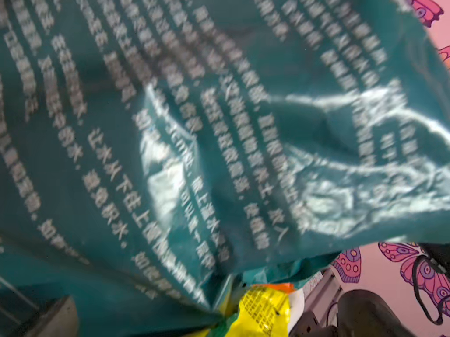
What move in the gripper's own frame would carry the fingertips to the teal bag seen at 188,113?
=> 0.8 cm to the left; 5.8 cm up; 1.8 cm forward
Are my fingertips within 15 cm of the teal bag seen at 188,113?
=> yes
